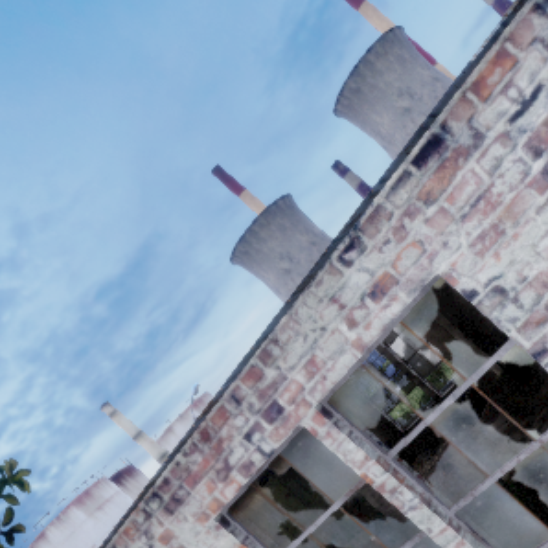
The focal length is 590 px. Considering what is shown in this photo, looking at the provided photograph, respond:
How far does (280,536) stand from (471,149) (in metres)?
13.5

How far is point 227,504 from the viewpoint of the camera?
20.4 feet

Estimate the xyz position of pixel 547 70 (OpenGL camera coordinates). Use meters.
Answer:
(1.77, 1.30, -3.67)

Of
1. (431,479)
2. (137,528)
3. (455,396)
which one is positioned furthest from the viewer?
(431,479)

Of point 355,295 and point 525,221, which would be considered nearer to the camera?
point 525,221

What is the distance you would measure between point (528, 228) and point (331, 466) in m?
6.20

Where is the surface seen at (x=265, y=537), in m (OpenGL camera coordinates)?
(-0.06, -2.91, -6.32)

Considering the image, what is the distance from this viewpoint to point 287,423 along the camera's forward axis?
5.40 meters

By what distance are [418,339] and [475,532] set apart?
2413 cm

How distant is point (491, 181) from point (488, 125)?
0.37m

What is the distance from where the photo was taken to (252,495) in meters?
7.45

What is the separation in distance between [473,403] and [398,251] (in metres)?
13.0

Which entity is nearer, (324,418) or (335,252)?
(335,252)

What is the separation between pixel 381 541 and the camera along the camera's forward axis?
1559 centimetres

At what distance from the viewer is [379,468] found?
16.7 feet

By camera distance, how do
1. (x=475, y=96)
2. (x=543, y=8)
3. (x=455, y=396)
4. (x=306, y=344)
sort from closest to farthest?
(x=543, y=8)
(x=475, y=96)
(x=455, y=396)
(x=306, y=344)

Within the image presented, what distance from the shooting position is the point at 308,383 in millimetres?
5171

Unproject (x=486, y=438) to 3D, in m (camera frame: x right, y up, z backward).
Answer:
(5.60, -4.31, -14.39)

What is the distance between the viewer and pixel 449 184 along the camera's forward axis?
4145 millimetres

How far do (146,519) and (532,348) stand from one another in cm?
471

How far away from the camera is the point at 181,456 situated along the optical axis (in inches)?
241

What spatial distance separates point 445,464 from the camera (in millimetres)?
15042

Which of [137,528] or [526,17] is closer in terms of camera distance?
[526,17]
